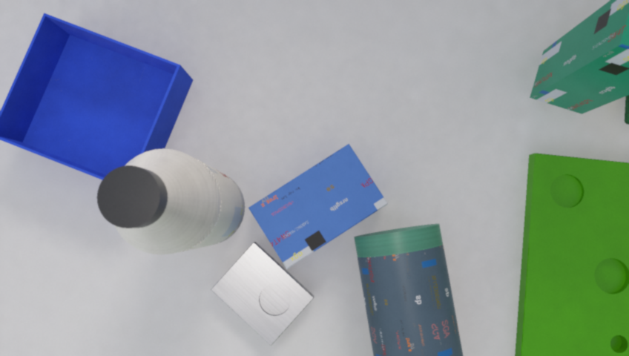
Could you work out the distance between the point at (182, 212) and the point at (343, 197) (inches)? 5.7
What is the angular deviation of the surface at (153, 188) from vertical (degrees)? 90
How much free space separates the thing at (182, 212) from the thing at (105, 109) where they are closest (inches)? 0.8
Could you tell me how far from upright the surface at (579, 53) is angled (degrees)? 0
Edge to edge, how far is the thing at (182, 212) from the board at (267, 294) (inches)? 0.7
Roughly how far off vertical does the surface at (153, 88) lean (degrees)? 90
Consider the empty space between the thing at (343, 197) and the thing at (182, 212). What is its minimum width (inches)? 0.3
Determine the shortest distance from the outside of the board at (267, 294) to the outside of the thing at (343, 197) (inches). 0.2
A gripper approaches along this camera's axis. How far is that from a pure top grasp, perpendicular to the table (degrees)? 5
